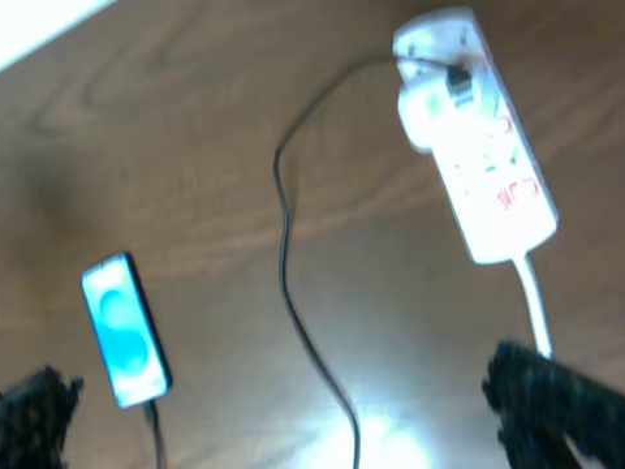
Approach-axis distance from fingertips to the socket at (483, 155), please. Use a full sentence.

The forward distance from the fingertips along the gripper's axis to the socket at (483, 155) is 0.260 m.

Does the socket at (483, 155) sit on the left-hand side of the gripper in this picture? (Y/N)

N

